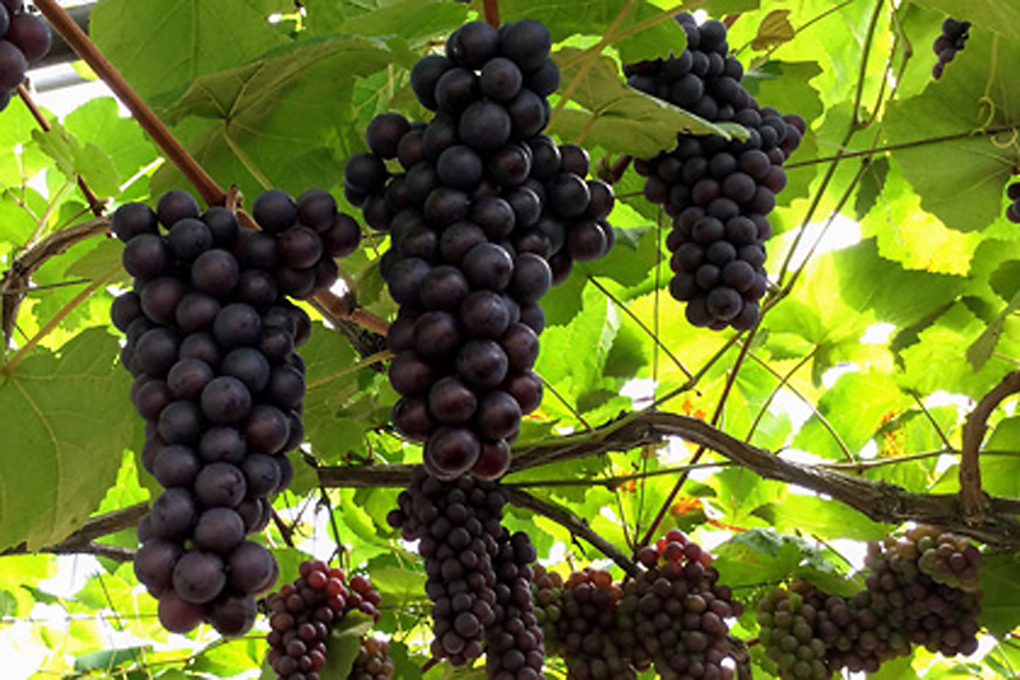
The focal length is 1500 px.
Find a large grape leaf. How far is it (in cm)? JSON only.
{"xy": [273, 115], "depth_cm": 76.8}
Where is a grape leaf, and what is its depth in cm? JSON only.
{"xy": [619, 109], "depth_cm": 77.4}
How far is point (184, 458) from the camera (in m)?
0.570
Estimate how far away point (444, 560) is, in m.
1.036
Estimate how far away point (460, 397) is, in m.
0.576
